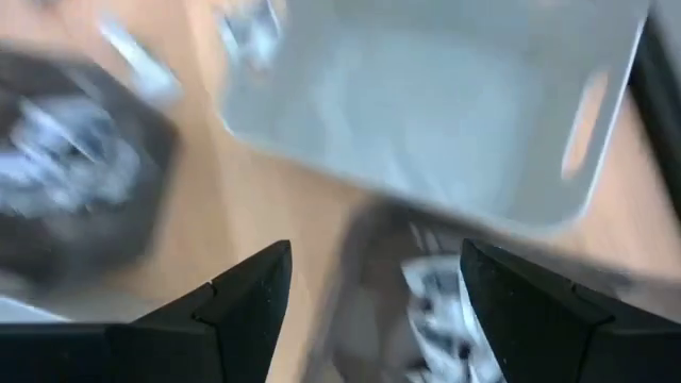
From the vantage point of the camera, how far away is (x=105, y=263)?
26.6cm

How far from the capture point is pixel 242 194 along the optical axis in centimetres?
26.3

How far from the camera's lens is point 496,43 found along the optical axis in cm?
24.4

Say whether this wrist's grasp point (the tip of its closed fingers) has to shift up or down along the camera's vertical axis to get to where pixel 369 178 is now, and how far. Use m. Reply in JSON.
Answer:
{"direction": "up", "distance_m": 0.030}

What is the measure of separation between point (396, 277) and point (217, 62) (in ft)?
0.71

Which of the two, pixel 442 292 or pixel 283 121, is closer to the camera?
pixel 442 292

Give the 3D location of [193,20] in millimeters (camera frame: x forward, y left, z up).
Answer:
(283, 122, 142)

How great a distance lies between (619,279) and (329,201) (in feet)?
0.66

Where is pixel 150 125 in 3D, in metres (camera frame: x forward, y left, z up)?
(0.276, 0.153, 0.055)

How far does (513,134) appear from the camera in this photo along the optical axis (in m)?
0.24

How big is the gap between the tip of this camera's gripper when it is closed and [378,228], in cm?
14.0

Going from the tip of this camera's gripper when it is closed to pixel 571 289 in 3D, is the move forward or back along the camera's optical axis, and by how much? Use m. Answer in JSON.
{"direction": "back", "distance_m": 0.038}

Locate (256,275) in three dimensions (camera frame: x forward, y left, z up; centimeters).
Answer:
(7.8, 1.9, -1.8)

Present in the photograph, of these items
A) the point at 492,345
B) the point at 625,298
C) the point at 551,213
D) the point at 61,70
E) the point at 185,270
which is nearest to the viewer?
the point at 492,345

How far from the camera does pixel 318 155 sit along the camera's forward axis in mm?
257

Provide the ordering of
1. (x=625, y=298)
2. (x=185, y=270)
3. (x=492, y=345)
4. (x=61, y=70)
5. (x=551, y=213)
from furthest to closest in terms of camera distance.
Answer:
(x=61, y=70), (x=185, y=270), (x=625, y=298), (x=551, y=213), (x=492, y=345)

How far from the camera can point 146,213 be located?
0.877 ft

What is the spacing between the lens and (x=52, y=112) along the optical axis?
10.25 inches

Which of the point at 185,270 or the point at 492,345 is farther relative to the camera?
the point at 185,270

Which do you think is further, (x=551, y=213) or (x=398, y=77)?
(x=398, y=77)

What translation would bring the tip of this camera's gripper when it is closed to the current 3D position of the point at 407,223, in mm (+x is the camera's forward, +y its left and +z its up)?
(136, -36, -3)

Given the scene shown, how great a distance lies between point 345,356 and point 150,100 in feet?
0.82

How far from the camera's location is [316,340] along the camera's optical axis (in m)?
0.24

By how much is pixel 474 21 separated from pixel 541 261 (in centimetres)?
16.7

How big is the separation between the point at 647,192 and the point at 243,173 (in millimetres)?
283

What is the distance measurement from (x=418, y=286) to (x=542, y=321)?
16.3cm

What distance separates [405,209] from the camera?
0.25m
